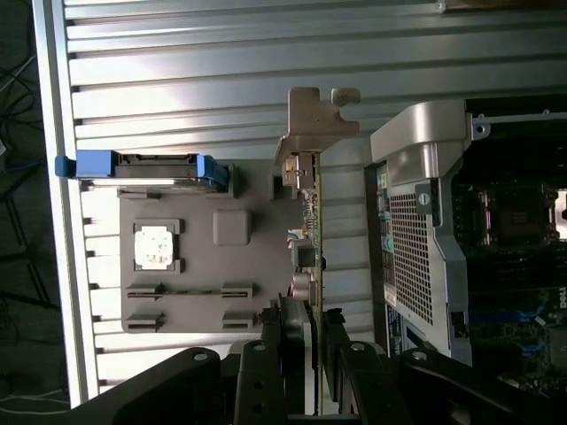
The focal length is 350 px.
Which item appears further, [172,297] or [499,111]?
[172,297]

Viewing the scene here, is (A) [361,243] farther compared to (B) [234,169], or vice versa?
(A) [361,243]

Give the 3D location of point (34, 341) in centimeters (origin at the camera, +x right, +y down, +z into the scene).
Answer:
(-92.0, 46.3, 128.1)

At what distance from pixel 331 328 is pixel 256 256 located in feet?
0.953

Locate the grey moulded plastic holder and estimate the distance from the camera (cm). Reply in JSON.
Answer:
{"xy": [232, 265], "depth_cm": 41.8}

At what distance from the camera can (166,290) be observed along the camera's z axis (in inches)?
16.29

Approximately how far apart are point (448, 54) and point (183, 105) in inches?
12.87

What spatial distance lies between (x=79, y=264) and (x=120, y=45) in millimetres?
270

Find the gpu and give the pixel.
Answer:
[312,212]

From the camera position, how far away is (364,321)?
1.390ft

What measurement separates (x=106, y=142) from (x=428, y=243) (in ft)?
1.234

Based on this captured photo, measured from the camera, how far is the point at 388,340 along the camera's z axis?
0.410 m

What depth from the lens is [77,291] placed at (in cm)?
42.4

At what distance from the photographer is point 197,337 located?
42.6 centimetres

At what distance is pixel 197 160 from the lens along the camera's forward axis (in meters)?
0.265

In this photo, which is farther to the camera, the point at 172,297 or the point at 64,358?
the point at 64,358

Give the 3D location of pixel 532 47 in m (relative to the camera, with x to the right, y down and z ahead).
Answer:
(0.303, -0.206, 0.419)

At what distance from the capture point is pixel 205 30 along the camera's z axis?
41.7 centimetres

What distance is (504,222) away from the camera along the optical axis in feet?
1.335
